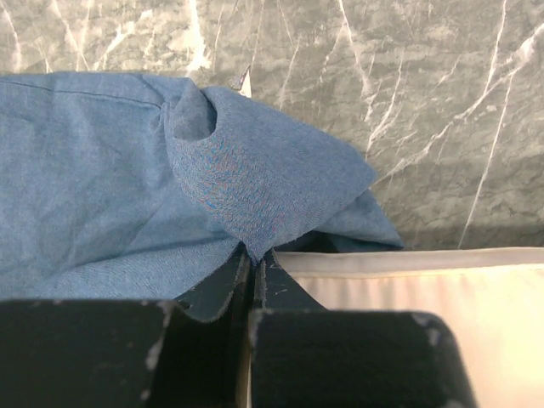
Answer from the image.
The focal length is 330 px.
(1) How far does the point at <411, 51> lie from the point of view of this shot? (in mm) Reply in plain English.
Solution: In this image, the depth of the point at <411, 51> is roughly 259 mm.
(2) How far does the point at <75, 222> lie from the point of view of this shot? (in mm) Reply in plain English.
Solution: In this image, the depth of the point at <75, 222> is roughly 238 mm.
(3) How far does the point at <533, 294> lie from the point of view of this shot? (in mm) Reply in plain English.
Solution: In this image, the depth of the point at <533, 294> is roughly 226 mm.
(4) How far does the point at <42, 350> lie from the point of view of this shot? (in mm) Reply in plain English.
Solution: In this image, the depth of the point at <42, 350> is roughly 31 mm.
